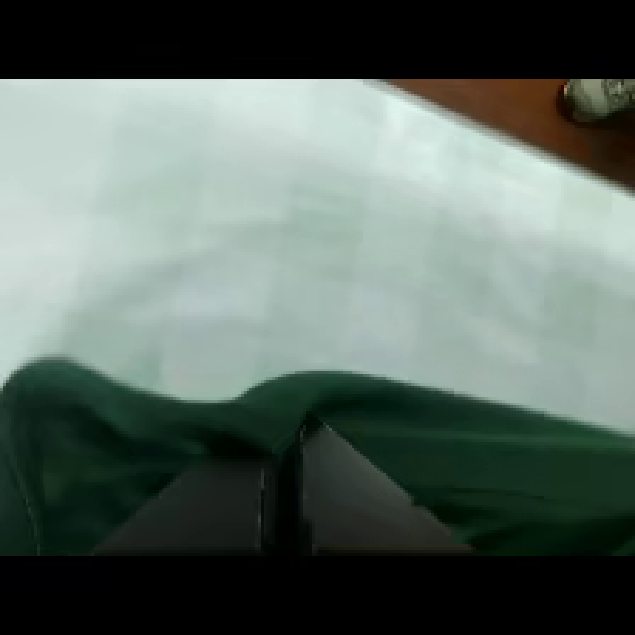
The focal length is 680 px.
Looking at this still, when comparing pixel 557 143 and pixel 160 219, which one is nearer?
pixel 160 219

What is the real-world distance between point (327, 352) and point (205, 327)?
0.06 m

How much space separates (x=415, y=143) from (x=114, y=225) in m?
0.15

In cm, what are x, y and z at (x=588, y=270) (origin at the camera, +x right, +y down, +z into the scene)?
(16.2, -3.2, 37.8)

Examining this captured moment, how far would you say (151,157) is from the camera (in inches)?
10.94

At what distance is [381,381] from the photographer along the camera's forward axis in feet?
1.04

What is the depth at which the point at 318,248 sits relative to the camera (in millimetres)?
309

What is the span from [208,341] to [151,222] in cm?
5.4

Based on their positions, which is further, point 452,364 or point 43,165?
point 452,364

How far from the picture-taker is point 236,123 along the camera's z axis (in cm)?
29.4

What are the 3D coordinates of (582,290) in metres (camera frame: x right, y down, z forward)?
(0.158, -0.021, 0.376)

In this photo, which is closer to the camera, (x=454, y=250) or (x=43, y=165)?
(x=43, y=165)

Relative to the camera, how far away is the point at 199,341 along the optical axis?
28.5 cm

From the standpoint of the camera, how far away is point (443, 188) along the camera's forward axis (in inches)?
13.33

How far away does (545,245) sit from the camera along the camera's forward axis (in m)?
0.37

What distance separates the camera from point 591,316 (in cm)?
37.8

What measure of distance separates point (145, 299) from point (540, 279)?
21.0cm

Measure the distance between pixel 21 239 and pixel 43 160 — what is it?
0.03 metres

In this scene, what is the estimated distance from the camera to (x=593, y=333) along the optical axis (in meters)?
0.38

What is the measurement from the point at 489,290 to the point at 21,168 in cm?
22.6

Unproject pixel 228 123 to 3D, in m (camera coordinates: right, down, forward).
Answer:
(-0.029, -0.088, 0.292)
